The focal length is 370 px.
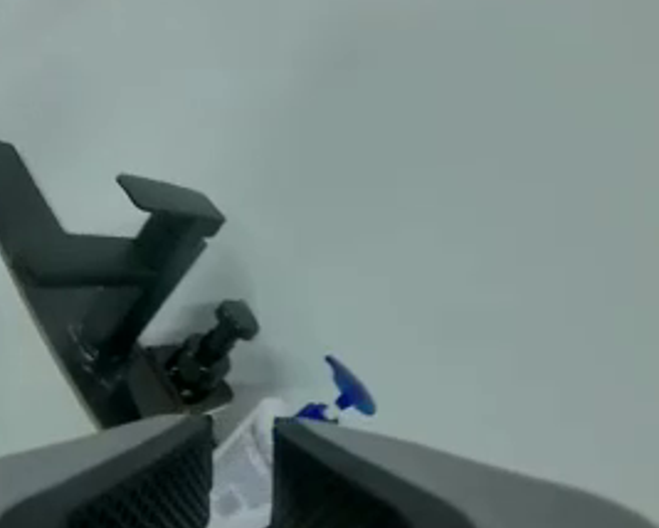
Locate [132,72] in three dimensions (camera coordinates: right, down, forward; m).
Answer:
(-0.233, -0.234, 0.374)

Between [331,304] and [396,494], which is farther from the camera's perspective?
[331,304]

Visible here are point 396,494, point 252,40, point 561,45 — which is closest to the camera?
point 396,494

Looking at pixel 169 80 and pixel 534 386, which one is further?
pixel 169 80

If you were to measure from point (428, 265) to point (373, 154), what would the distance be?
9.7 centimetres

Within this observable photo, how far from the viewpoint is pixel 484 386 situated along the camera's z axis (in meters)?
0.276

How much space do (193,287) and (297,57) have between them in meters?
0.243

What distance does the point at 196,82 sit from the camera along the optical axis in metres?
0.348

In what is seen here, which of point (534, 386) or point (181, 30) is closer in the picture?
point (534, 386)

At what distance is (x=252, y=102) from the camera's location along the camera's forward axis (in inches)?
12.99

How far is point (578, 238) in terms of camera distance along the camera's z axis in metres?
0.256

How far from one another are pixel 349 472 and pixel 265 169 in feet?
0.942

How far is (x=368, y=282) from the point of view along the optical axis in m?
0.300

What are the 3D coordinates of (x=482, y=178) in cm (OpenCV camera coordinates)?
(11.5, -6.1, 27.4)

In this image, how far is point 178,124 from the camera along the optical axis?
354 millimetres

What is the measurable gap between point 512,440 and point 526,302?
104 mm

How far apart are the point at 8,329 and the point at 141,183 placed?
21.3 centimetres

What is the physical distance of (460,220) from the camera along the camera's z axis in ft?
0.917

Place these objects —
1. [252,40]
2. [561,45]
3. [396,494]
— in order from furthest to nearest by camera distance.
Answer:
[252,40]
[561,45]
[396,494]

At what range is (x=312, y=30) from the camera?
309 mm

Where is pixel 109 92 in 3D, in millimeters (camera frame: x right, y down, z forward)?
(-270, -217, 383)

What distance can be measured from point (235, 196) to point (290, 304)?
0.113 metres

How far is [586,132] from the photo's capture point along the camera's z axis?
0.251 meters
